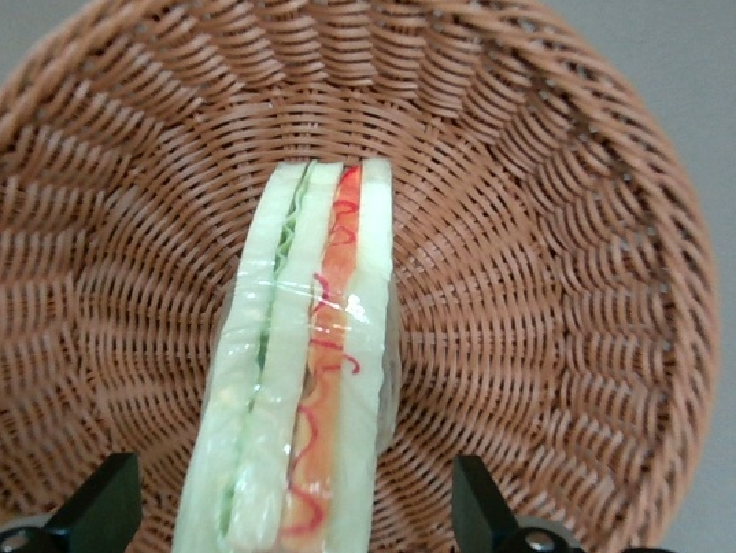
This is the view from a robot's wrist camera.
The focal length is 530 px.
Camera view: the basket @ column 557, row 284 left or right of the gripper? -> right
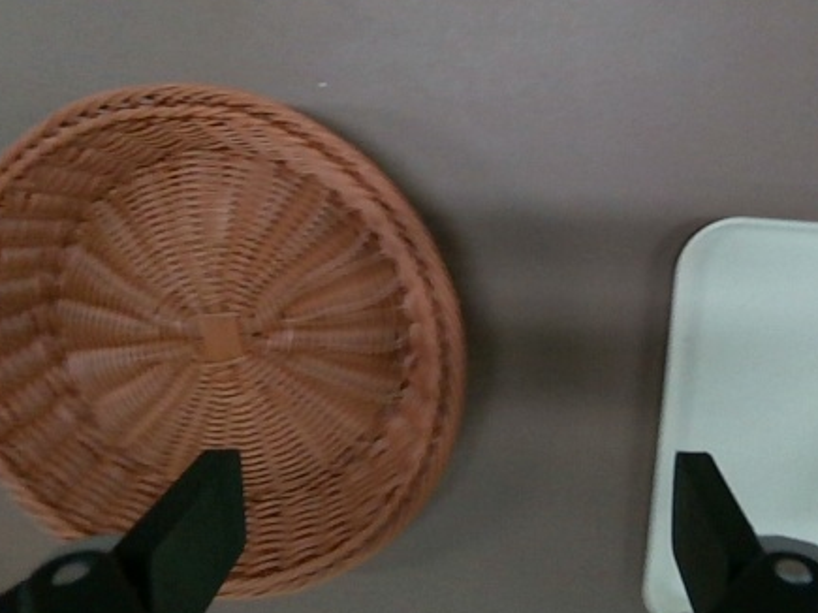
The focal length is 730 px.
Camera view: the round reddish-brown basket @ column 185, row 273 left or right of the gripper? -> left
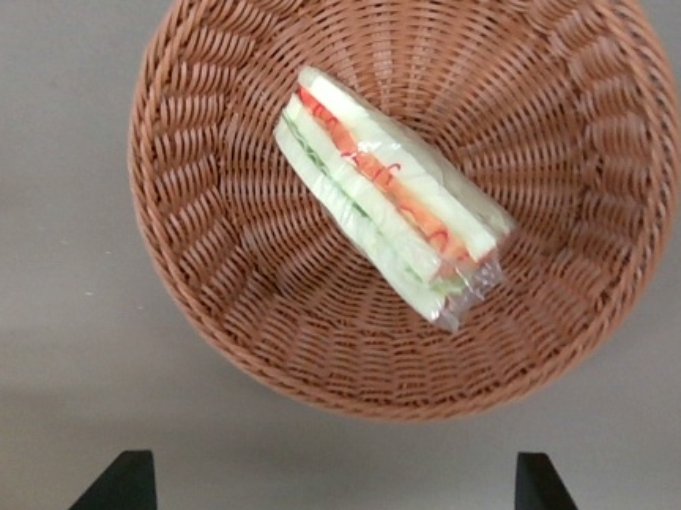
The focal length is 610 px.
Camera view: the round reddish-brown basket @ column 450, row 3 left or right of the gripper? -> right
